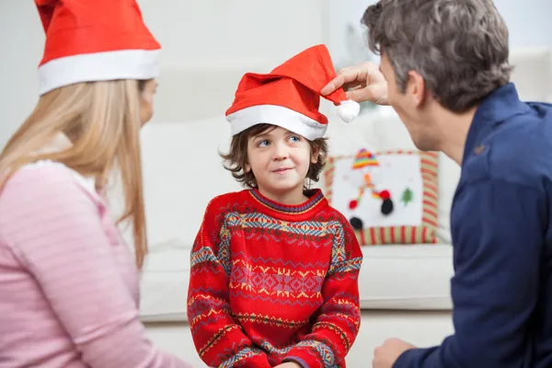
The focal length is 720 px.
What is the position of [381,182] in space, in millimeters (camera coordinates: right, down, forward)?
(484, -6, 3289)

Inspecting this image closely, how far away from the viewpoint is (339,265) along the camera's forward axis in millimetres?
1891

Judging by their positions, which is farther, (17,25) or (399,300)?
(17,25)

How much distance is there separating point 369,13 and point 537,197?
0.60 meters

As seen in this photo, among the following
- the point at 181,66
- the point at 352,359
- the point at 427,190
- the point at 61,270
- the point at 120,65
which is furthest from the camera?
the point at 181,66

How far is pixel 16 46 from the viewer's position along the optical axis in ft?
14.4

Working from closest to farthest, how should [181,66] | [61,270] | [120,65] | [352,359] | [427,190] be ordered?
[61,270] < [120,65] < [352,359] < [427,190] < [181,66]

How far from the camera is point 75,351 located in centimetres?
121

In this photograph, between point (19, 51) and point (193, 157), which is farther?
point (19, 51)

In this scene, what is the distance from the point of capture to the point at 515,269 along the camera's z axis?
1.21 metres

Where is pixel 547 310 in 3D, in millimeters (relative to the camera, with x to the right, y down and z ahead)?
(481, 224, 1265)

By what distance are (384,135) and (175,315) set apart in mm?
1399

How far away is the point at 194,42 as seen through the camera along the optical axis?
441 centimetres

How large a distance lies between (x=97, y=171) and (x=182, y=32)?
3.28 m

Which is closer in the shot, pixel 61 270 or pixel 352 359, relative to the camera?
pixel 61 270

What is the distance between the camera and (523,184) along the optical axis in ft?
3.92

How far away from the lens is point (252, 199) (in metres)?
1.90

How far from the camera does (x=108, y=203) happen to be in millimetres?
1330

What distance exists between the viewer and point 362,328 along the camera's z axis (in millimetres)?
2984

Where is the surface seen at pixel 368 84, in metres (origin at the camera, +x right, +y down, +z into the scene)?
(0.27, -0.29, 2.06)

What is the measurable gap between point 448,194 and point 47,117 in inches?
94.9

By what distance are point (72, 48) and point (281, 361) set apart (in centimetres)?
90

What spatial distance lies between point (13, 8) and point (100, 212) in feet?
11.9
